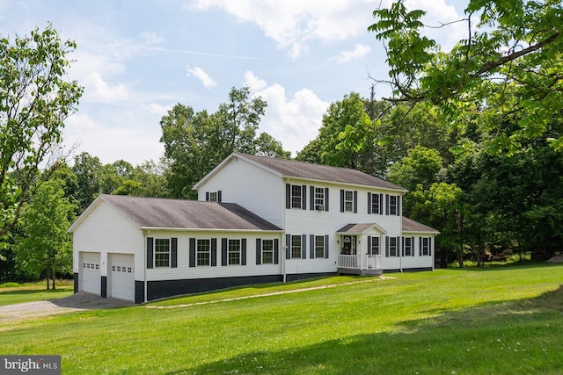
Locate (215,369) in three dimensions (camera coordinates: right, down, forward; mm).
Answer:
(-986, 2702, 7703)

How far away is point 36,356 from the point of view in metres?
9.71

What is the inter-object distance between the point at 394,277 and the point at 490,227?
11.7 meters

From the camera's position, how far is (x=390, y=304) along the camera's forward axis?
49.7 feet

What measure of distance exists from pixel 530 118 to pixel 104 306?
18749 mm

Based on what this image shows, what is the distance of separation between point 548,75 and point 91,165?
2762 inches

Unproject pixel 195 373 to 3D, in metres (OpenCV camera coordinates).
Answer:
(-1.24, 2.70, 7.51)

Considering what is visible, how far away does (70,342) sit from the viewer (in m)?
12.0

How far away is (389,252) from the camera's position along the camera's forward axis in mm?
33656

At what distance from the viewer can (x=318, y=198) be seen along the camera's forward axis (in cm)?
3017

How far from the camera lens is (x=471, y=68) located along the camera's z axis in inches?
359

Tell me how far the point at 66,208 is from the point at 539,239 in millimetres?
34952

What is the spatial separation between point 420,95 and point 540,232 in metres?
33.7

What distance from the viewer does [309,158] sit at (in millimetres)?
57375

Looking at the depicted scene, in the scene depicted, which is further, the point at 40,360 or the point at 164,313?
the point at 164,313

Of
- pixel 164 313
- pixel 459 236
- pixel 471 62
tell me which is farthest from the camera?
pixel 459 236

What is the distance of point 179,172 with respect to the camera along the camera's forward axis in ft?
168

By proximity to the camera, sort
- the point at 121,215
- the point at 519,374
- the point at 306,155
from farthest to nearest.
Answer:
the point at 306,155, the point at 121,215, the point at 519,374

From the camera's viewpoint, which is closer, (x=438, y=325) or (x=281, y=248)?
(x=438, y=325)

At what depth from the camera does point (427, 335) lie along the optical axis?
348 inches

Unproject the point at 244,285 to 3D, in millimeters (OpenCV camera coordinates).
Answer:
(-1842, 4970, 26188)

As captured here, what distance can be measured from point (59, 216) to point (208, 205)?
14.2 metres

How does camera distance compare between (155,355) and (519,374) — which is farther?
(155,355)
